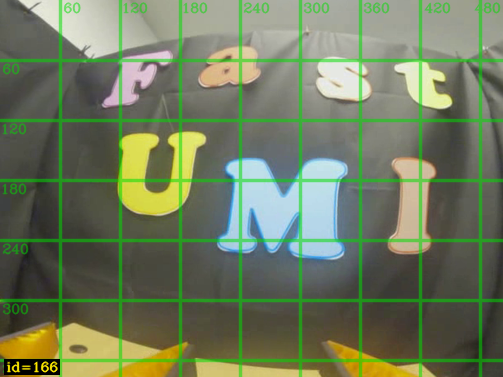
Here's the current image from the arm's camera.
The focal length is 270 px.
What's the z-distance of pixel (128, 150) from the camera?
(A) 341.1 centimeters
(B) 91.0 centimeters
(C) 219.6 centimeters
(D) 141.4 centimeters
(B) 91.0 centimeters
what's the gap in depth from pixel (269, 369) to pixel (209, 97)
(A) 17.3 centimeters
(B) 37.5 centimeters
(B) 37.5 centimeters
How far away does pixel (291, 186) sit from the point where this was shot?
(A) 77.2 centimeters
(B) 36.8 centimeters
(A) 77.2 centimeters
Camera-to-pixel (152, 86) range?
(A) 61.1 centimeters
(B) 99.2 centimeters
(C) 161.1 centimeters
(B) 99.2 centimeters
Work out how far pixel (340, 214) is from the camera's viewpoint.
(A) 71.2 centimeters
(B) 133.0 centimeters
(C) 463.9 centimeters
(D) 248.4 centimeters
(A) 71.2 centimeters
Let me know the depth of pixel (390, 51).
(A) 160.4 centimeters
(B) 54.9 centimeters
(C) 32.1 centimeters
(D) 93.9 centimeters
(D) 93.9 centimeters
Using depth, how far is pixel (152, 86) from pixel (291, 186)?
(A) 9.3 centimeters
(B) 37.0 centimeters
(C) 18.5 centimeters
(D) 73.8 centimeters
(D) 73.8 centimeters
